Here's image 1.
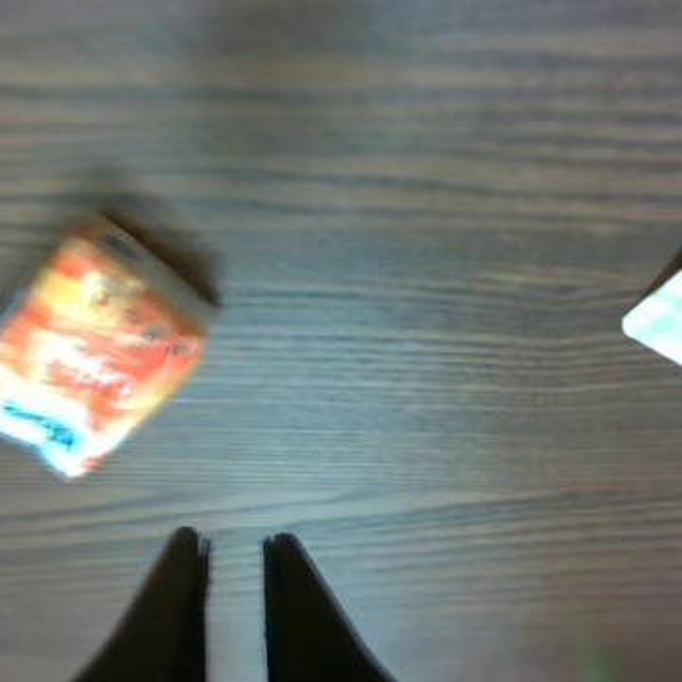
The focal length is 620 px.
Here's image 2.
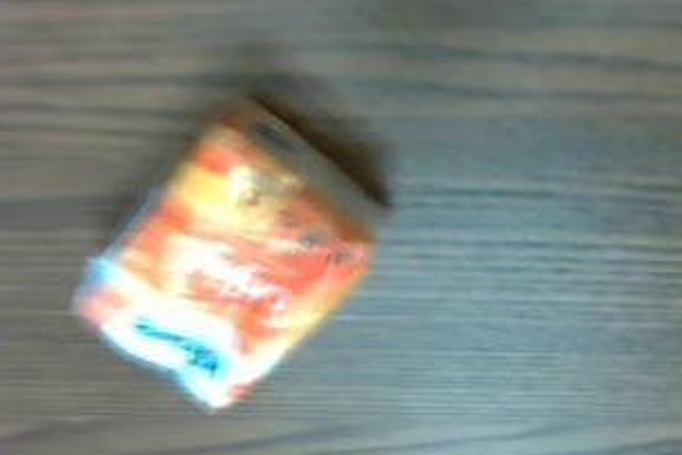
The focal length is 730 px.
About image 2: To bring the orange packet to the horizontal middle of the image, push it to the right.
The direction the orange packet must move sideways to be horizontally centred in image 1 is right.
